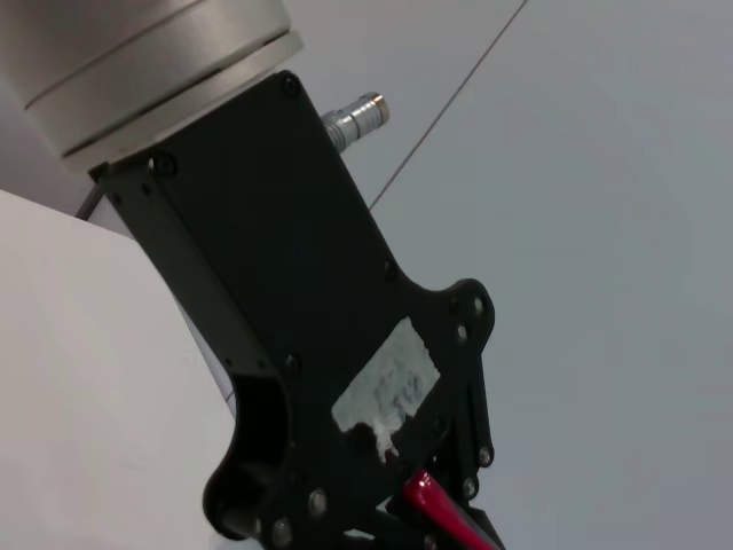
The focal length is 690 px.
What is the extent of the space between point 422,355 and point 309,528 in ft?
0.15

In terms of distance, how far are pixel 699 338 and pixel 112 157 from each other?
367mm

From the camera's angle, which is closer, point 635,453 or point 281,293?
point 281,293

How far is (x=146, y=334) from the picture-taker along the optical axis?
62.4cm

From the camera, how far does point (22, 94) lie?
120 mm

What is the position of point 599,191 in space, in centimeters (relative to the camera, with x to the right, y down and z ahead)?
(15.2, -5.7, 47.1)

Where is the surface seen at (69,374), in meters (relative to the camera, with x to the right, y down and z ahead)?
(-0.225, 0.072, 0.516)

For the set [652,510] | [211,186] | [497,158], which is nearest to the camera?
[211,186]

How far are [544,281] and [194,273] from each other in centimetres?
36.6

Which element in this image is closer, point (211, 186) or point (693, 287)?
point (211, 186)

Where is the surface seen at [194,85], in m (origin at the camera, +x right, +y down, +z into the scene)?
(-0.030, -0.032, 0.117)

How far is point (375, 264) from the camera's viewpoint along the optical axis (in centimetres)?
15.6

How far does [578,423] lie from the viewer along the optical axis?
1.378ft

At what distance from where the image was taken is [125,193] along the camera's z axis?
13.5cm

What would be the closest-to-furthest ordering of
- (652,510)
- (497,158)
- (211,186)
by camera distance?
1. (211,186)
2. (652,510)
3. (497,158)

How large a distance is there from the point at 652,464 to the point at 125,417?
0.36m

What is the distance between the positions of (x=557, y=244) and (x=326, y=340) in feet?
1.17

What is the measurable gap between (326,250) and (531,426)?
32.5cm

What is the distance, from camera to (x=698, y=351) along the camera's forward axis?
1.304 ft

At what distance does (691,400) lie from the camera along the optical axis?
1.277ft

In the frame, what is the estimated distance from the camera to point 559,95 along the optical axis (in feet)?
1.68

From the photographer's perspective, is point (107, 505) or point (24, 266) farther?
point (24, 266)

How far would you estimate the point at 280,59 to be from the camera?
12.6 cm
